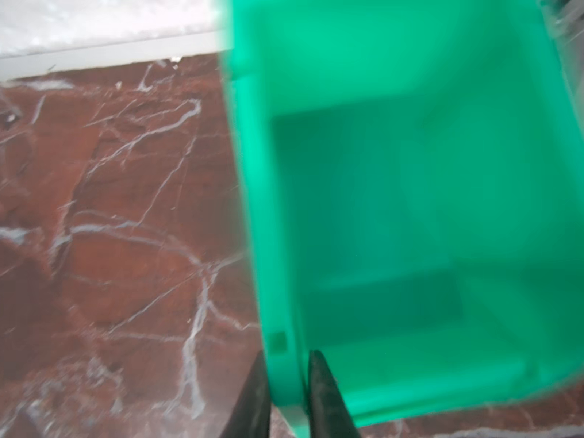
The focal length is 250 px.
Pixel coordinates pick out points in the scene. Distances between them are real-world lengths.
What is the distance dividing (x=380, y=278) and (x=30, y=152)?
25.3cm

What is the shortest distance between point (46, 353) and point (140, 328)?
0.202 feet

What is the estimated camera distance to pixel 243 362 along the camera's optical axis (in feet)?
0.49

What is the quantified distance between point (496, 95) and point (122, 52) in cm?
24.4

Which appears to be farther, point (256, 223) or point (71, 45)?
point (71, 45)

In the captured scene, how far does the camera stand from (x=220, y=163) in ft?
0.55

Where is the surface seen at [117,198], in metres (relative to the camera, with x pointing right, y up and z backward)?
(-0.119, 0.013, -0.166)

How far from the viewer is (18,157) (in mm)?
170

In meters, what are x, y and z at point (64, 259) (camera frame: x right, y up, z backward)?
(-0.151, -0.025, -0.160)

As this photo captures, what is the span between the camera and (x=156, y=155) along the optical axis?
0.17 metres

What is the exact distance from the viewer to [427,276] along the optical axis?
15.1 cm

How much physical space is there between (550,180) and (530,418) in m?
0.14

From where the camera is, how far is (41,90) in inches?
6.98

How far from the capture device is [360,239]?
15.6cm

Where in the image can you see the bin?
(438, 190)

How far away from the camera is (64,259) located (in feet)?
0.53

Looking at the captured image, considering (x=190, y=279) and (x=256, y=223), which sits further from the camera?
(x=190, y=279)

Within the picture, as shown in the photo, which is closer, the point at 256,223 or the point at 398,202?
the point at 256,223
